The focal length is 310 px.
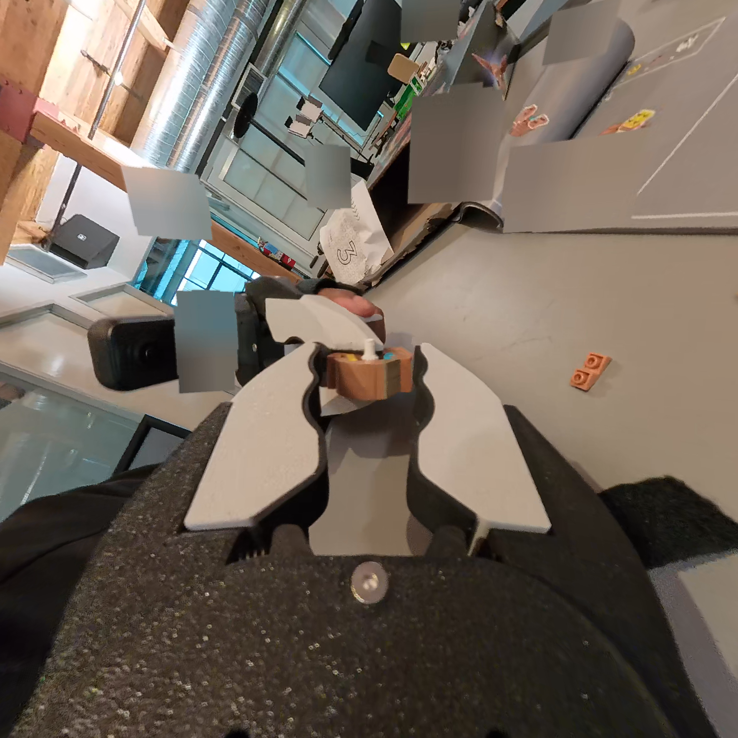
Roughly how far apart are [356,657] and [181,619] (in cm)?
2.6

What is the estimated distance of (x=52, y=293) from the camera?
2.779 metres

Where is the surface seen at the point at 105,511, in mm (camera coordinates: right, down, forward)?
(-275, 149, 323)

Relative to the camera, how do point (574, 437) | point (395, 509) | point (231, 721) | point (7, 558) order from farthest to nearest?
point (7, 558)
point (395, 509)
point (574, 437)
point (231, 721)

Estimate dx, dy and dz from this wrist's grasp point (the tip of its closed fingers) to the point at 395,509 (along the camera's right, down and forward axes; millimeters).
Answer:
(17, 98, 52)

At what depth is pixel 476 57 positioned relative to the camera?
1.201ft

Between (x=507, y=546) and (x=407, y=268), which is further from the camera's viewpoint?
(x=407, y=268)

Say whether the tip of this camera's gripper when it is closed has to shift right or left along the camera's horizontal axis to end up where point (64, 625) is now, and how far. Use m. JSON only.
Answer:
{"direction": "left", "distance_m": 0.046}

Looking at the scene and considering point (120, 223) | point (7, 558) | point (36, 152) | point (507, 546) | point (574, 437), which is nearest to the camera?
point (507, 546)

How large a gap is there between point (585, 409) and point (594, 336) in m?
0.036

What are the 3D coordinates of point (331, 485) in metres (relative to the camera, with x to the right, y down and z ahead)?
(-0.034, 0.106, 0.281)

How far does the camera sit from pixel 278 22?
180.37 inches

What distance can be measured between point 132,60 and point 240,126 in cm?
198.3

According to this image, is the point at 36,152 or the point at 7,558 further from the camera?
the point at 36,152

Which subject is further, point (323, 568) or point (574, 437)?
point (574, 437)

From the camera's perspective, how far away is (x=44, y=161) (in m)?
3.033

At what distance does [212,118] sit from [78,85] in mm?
1585

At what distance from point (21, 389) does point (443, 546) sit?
117.82 inches

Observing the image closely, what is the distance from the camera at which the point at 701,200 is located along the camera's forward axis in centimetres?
12.8

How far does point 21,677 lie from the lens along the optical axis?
0.191 meters

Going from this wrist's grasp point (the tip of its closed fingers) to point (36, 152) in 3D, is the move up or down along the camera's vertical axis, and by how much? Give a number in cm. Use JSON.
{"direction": "up", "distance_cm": 167.0}

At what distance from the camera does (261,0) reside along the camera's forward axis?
386.8 cm

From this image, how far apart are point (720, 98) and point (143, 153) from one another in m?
5.151

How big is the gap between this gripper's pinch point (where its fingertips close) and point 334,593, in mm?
106

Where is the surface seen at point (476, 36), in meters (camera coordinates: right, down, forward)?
(0.132, -0.408, 0.380)

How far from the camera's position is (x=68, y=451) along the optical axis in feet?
7.279

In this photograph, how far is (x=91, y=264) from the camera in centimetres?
352.9
